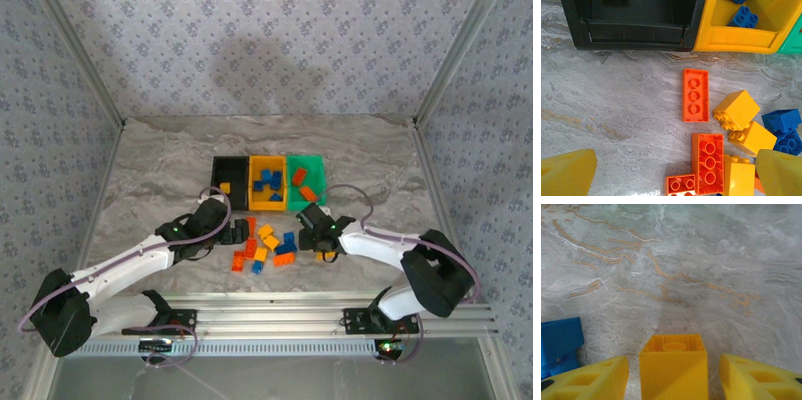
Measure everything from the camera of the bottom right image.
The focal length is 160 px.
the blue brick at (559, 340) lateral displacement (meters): left 0.064
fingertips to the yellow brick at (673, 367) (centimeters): 2.5
